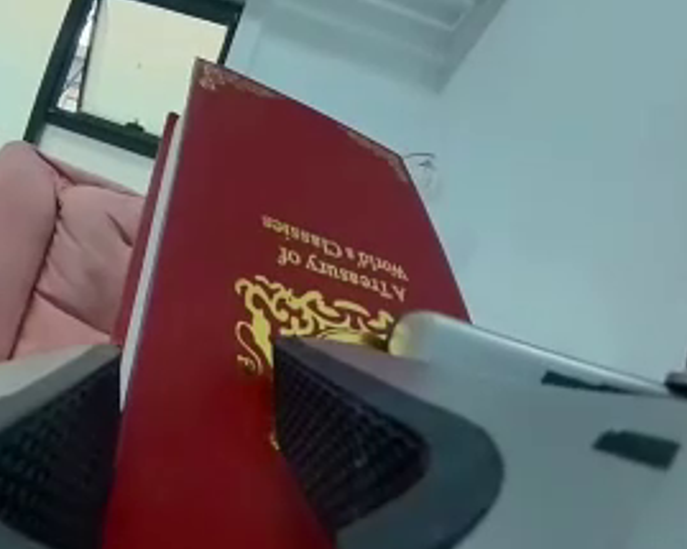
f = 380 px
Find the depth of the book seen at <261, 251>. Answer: About 12.8cm
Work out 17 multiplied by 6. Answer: It's 102.
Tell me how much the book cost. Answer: Can't tell from the photo.
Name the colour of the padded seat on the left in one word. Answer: Pink
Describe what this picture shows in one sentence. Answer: A gripper holds an upside-down red hardcover book with gold lettering, with a padded seat, a window and pale walls behind it.
